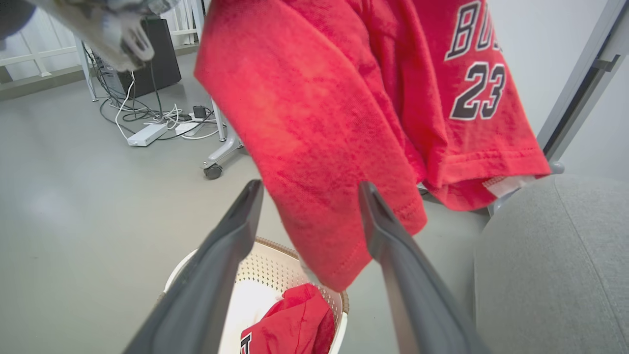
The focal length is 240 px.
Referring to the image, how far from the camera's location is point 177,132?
1.217 meters

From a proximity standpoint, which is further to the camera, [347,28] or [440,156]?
[440,156]

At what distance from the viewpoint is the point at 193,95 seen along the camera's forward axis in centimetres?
173.1

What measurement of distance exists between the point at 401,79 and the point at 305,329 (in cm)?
38.8

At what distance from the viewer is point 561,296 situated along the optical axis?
0.248 m

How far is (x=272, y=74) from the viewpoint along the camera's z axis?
9.6 centimetres

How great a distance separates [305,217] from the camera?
0.109 meters

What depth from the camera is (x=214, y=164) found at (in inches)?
35.52

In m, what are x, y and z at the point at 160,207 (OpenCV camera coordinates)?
(-0.508, 0.107, 0.793)

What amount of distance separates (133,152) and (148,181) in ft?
0.930

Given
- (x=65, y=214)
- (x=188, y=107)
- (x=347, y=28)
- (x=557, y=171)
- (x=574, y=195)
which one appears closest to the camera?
(x=347, y=28)

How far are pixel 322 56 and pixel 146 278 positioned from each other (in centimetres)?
71.6

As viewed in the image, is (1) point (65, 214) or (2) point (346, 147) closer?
(2) point (346, 147)

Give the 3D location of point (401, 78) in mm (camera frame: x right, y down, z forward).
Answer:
(47, -50, 125)

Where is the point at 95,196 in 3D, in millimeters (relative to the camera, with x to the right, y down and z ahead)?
(-777, 77, 834)

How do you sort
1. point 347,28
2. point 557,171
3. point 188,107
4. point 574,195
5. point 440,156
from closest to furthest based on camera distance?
point 347,28
point 440,156
point 574,195
point 557,171
point 188,107

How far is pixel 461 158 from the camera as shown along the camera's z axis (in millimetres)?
135

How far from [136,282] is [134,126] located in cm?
105.4

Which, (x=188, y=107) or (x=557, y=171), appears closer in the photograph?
(x=557, y=171)

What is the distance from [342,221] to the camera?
115mm

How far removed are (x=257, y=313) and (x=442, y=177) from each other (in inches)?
20.46

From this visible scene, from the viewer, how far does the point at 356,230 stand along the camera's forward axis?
4.64 inches

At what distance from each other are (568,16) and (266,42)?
69.7cm
